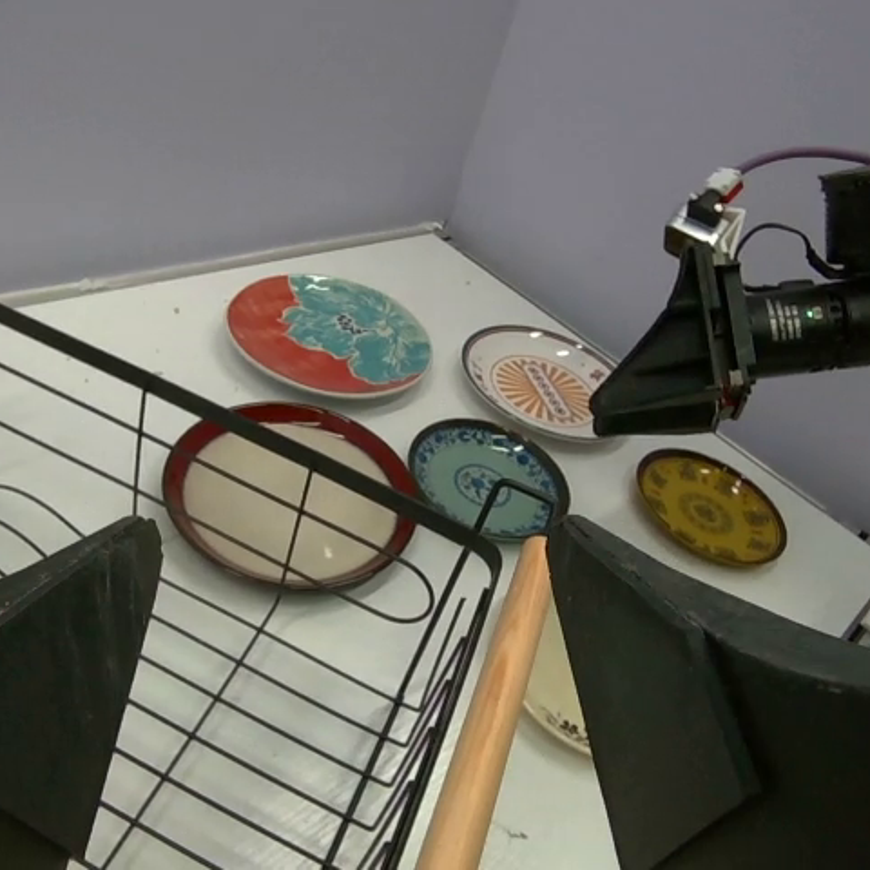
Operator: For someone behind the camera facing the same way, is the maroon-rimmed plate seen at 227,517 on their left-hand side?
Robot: Yes.
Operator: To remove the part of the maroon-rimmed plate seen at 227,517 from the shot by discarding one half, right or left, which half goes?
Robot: Left.
